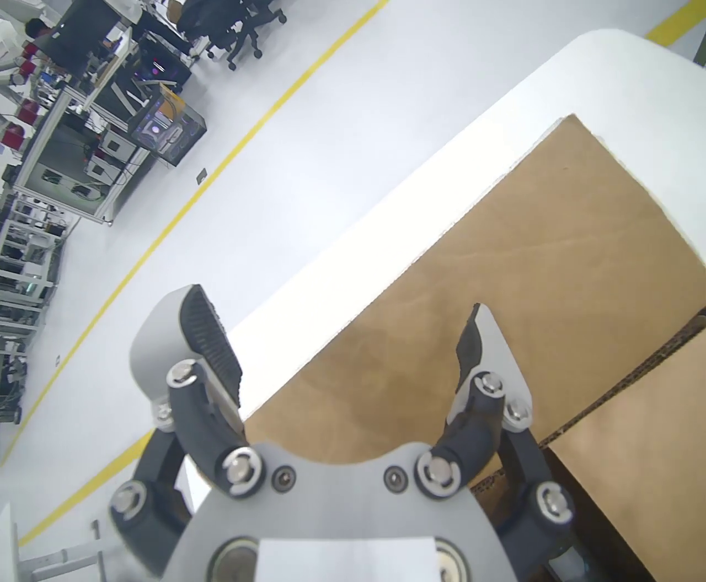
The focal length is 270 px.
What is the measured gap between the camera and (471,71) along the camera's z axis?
1.139 metres

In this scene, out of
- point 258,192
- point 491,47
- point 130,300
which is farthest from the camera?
point 130,300

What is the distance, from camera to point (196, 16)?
203.5 centimetres

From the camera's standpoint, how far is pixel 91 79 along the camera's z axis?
6.782 ft

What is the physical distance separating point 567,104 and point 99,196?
389.0cm

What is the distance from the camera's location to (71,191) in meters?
2.545

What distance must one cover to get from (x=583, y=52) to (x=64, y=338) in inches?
167.93

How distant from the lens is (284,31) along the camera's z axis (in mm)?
2057

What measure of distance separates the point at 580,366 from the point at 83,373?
3.353m

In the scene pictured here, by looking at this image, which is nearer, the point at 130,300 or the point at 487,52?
the point at 487,52

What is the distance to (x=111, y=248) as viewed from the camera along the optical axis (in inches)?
103.92

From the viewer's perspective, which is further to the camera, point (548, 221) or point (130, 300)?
point (130, 300)

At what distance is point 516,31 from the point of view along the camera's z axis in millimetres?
1077

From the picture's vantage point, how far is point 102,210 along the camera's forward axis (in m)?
2.760

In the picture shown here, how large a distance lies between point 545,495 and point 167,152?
3.055 meters

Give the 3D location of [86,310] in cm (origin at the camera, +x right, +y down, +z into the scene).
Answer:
(-264.4, 16.6, 257.3)

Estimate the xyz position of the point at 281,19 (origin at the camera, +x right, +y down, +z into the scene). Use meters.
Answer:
(-0.520, -2.321, 2.066)

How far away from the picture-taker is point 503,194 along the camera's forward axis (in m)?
0.119

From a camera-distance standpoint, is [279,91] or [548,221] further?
[279,91]

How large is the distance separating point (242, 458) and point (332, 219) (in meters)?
1.317

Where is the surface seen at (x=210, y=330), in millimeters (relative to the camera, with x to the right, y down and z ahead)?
(-53, 15, 104)

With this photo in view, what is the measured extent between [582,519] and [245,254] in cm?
163.0

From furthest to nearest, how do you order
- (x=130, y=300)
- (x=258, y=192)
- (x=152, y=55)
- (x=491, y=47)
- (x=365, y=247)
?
1. (x=152, y=55)
2. (x=130, y=300)
3. (x=258, y=192)
4. (x=491, y=47)
5. (x=365, y=247)
